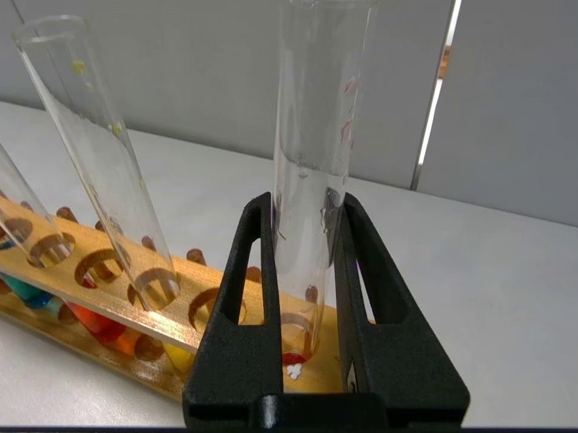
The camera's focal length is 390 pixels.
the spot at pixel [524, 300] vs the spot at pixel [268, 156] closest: the spot at pixel [524, 300]
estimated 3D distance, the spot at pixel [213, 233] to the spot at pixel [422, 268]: 15.5 cm
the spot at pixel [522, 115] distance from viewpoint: 25.4 cm
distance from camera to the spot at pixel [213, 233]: 30.2 cm
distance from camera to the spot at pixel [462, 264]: 27.4 cm
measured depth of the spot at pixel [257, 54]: 29.6 cm
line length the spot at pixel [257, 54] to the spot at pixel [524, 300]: 25.0 cm
